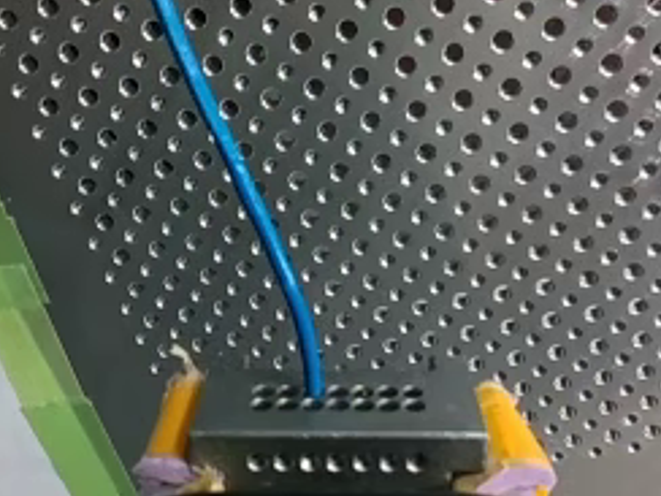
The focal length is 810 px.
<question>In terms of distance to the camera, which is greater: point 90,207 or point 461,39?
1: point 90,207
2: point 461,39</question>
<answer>1: point 90,207</answer>
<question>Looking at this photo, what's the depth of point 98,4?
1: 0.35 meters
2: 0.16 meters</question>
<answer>1: 0.35 meters</answer>
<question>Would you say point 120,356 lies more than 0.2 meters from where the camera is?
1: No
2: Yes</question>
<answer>2: Yes</answer>
